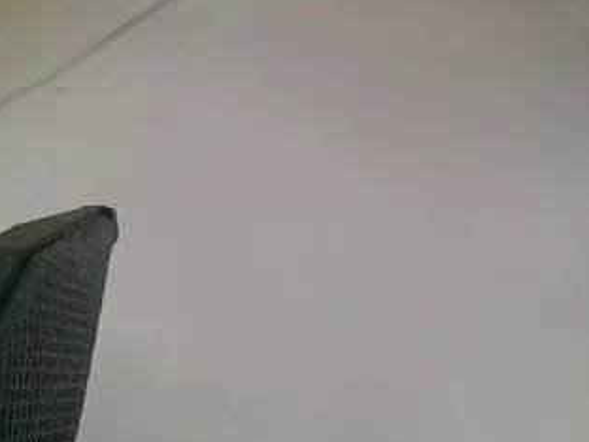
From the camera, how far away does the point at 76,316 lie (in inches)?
3.52

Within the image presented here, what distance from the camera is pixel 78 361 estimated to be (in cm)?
9.0

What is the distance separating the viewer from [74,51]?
31.2 centimetres

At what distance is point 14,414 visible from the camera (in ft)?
0.233

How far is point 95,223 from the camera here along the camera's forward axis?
0.321ft

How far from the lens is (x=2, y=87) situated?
294 millimetres

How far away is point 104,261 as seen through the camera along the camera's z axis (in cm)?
10.1

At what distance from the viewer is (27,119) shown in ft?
0.924
